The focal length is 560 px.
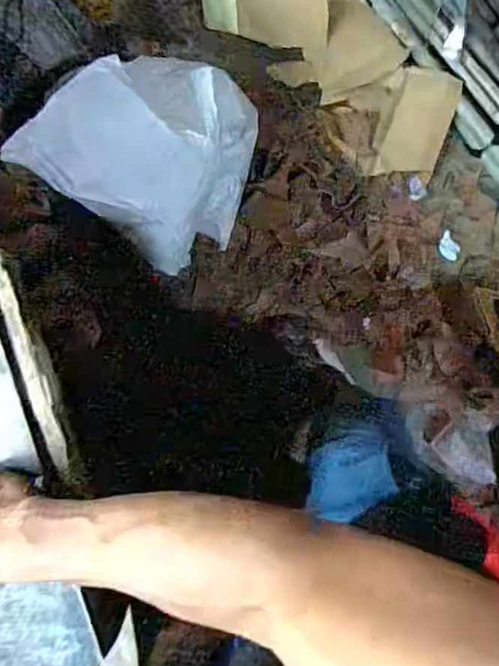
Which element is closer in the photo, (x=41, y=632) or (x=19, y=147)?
(x=41, y=632)

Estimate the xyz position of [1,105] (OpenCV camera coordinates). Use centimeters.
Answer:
(-42.5, -41.0, 105.3)

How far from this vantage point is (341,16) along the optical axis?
4.327 feet

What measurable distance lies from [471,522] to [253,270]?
801 mm

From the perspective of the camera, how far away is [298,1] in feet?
4.321

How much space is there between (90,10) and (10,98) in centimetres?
45.6

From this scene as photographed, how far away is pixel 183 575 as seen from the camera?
0.370m

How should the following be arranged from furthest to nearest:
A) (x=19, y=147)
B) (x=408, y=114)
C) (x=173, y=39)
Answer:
(x=173, y=39) → (x=408, y=114) → (x=19, y=147)

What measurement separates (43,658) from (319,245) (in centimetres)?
102.6

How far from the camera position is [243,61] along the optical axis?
1493mm

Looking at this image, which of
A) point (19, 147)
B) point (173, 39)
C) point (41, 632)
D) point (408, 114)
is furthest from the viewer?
point (173, 39)

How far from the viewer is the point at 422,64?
129.5 centimetres

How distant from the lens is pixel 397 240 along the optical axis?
1369 millimetres

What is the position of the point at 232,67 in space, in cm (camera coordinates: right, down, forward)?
(-4.2, -73.2, 149.9)

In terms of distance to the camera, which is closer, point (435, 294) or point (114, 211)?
point (114, 211)

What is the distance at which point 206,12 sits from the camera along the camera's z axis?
1457 millimetres

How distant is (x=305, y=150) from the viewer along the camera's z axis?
4.571 feet

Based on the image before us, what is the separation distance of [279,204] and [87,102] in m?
0.522

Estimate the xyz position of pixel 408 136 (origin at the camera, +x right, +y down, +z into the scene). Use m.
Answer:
(0.401, -0.495, 1.316)

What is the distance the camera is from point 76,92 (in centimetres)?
99.6

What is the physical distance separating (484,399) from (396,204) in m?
0.531

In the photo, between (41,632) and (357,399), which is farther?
(357,399)

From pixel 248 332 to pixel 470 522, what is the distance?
0.695 metres
